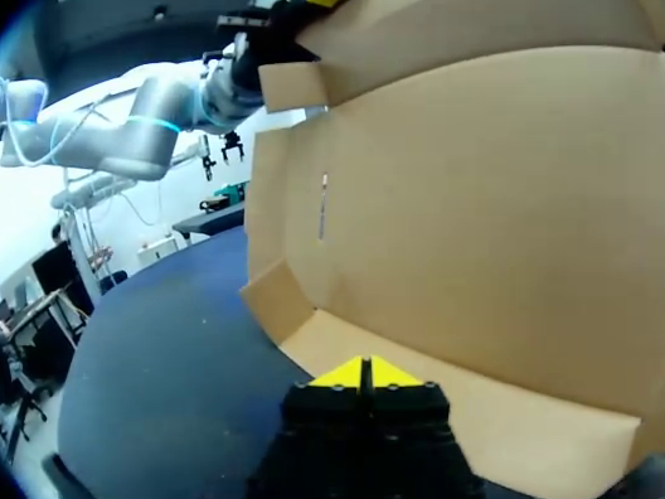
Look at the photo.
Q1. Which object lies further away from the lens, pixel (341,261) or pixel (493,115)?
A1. pixel (341,261)

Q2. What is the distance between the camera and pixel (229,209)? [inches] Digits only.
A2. 55.6

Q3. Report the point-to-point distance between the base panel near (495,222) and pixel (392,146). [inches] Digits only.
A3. 2.4

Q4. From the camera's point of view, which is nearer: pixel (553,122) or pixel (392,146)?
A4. pixel (553,122)

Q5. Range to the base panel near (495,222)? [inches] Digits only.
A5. 3.2

